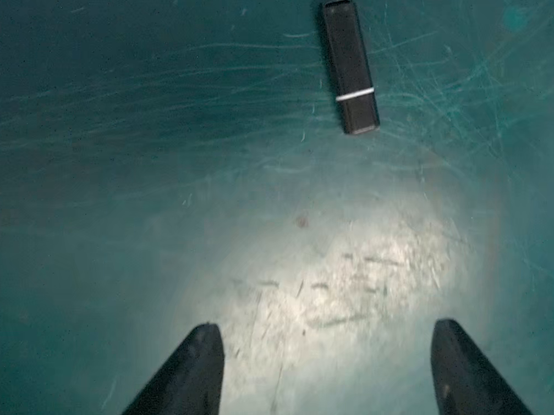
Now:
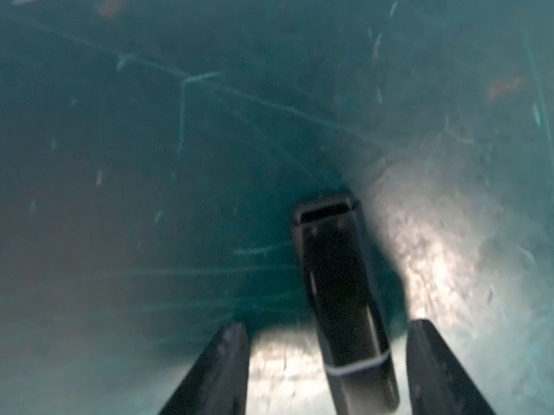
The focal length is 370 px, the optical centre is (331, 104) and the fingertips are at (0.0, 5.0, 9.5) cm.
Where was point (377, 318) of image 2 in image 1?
[365, 68]
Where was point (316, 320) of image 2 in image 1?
[329, 75]
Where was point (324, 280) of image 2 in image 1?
[337, 40]
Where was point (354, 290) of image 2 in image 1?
[353, 48]
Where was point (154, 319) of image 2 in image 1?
[240, 75]
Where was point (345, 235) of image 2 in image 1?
[348, 16]
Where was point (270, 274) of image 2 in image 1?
[304, 50]
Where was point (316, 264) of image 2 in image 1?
[333, 31]
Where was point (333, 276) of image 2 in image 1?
[341, 39]
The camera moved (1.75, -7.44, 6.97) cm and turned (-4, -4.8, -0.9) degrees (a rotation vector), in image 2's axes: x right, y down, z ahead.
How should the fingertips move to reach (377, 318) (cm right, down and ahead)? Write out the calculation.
Match in image 1: (365, 68)
Lens distortion: small
Without the rotation = (365, 68) rotated by (4, 4.8, 0.9) degrees = (398, 42)
Shift in y = 42 - 318 = -276 px
Pixels from centre = 42 - 104 = -62 px
Depth = (focal length · move down - pixels from centre · move ahead) / shift = (370 · (-7.44) - (-62) · 6.97) / (-276) = (-2752.8 - (-432.14)) / (-276) = -2320.66 / (-276) = 8.4 cm
Right of the camera ≈ 1.0 cm
Down from the camera ≈ 4.5 cm
Offset = (right, down, depth) - fingertips = (1.0, 4.5, 8.4) - (0.0, 5.0, 9.5) = (1.0, -0.5, -1.1) cm
Between the fingers? yes
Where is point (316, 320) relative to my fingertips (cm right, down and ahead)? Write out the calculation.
Match in image 1: (329, 75)
Lens distortion: small
Without the rotation = (329, 75) rotated by (4, 4.8, 0.9) degrees = (361, 49)
Shift in y = 49 - 320 = -271 px
Pixels from centre = 49 - 104 = -55 px
Depth = (focal length · move down - pixels from centre · move ahead) / shift = (370 · (-7.44) - (-55) · 6.97) / (-271) = (-2752.8 - (-383.35)) / (-271) = -2369.45 / (-271) = 8.7 cm
Right of the camera ≈ -0.4 cm
Down from the camera ≈ 4.8 cm
Offset = (right, down, depth) - fingertips = (-0.4, 4.8, 8.7) - (0.0, 5.0, 9.5) = (-0.4, -0.2, -0.8) cm
Between the fingers? yes
